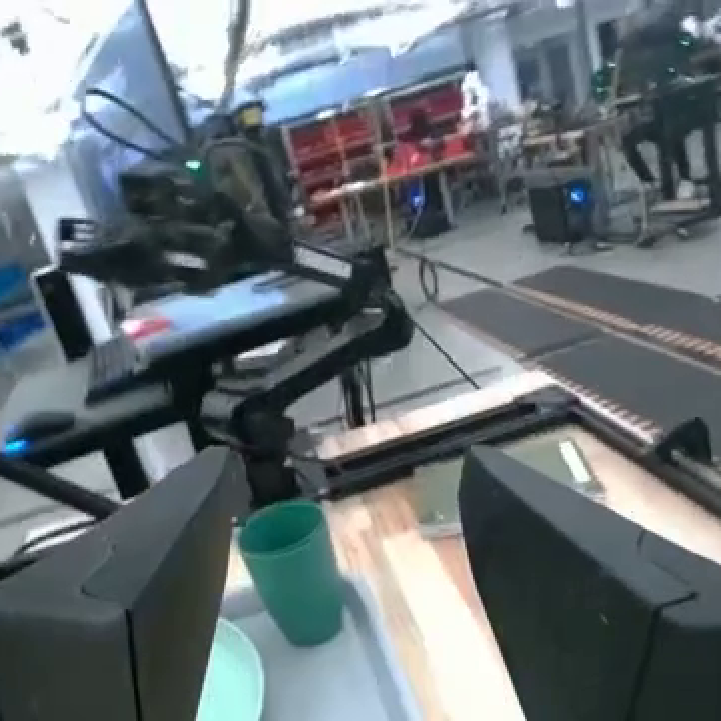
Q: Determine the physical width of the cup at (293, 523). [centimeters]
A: 6.9 centimeters
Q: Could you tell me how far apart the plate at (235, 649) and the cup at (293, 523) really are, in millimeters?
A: 117 millimeters
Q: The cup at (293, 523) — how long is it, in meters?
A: 0.124 meters
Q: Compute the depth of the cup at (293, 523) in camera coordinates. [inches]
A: 23.2 inches
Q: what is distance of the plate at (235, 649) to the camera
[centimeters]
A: 55.0 centimeters
